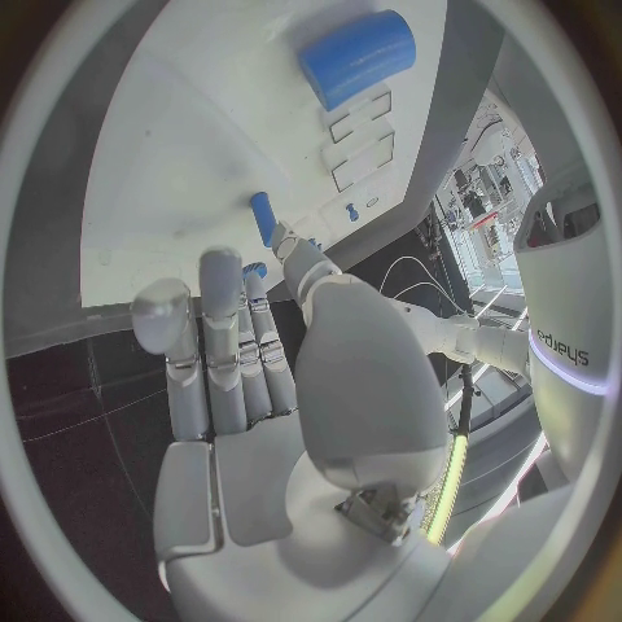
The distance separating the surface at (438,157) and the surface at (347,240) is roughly two hundred forty-five millimetres.
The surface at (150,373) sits five hundred sixty-nine millimetres from the camera.
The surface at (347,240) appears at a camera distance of three hundred ninety-eight millimetres.
